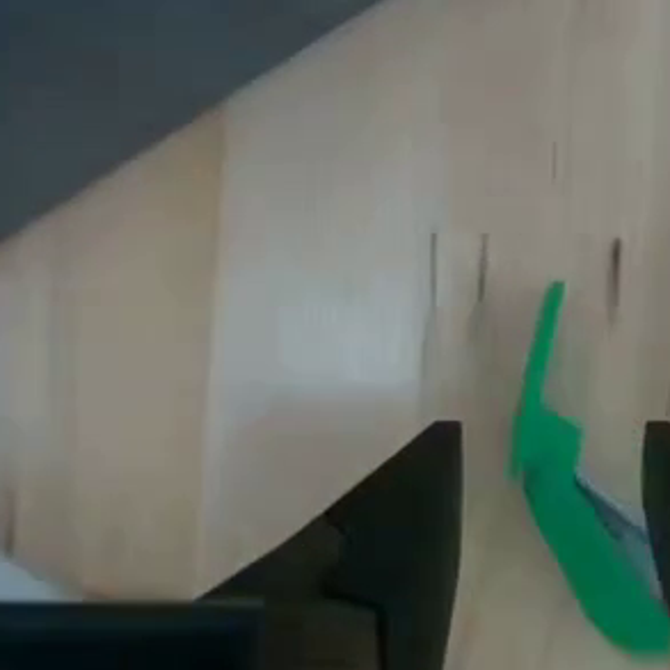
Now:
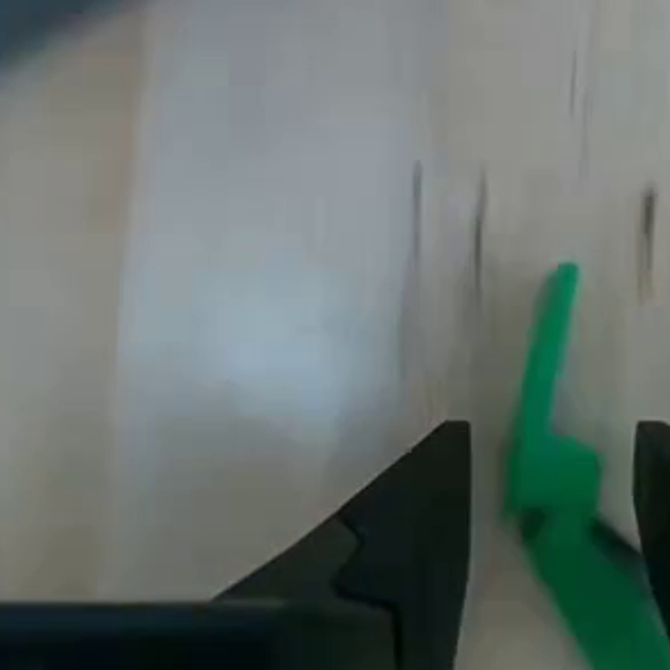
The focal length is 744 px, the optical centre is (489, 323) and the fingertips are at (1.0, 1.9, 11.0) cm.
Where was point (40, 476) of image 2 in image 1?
[154, 464]
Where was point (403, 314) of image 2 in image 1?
[424, 336]
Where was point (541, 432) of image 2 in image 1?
[537, 405]
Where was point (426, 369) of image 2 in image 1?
[442, 375]
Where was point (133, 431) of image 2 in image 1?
[224, 428]
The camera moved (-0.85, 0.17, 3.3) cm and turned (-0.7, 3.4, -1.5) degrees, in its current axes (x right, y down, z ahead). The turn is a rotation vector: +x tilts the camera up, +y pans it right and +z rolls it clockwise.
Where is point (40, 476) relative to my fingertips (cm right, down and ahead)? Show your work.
In image 1: (154, 464)
Lens distortion: small
With the camera's turn undone = (154, 464) rotated by (0.7, -3.4, 1.5) degrees = (97, 449)
Shift in x = 97 − 40 = 57 px
Pixels from centre = 97 − 489 = -392 px
Depth = (focal length × move right − pixels from centre × move ahead) ÷ shift = (744 × (-0.85) − (-392) × 3.3) ÷ 57 = (-632.4 − (-1293.6)) ÷ 57 = 661.2 ÷ 57 = 11.6 cm
Right of the camera = (x − centre x) × depth ÷ focal length = (40 − 489) × 11.6 ÷ 744 = -7.0 cm
Down from the camera = (y − centre y) × depth ÷ focal length = (476 − 323) × 11.6 ÷ 744 = 2.4 cm
From the fingertips = (right, down, depth) − fingertips = (-7.0, 2.4, 11.6) − (1.0, 1.9, 11.0) = (-8.0, 0.5, 0.6) cm
Between the fingers? no
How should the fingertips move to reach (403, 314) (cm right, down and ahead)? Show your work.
In image 1: (424, 336)
Lens distortion: small
With the camera's turn undone = (424, 336) rotated by (0.7, -3.4, 1.5) degrees = (379, 325)
Shift in x = 379 − 403 = -24 px
Pixels from centre = 379 − 489 = -110 px
Depth = (focal length × move right − pixels from centre × move ahead) ÷ shift = (744 × (-0.85) − (-110) × 3.3) ÷ (-24) = (-632.4 − (-363)) ÷ (-24) = -269.4 ÷ (-24) = 11.2 cm
Right of the camera = (x − centre x) × depth ÷ focal length = (403 − 489) × 11.2 ÷ 744 = -1.3 cm
Down from the camera = (y − centre y) × depth ÷ focal length = (314 − 323) × 11.2 ÷ 744 = -0.1 cm
From the fingertips = (right, down, depth) − fingertips = (-1.3, -0.1, 11.2) − (1.0, 1.9, 11.0) = (-2.3, -2.0, 0.2) cm
Between the fingers? no
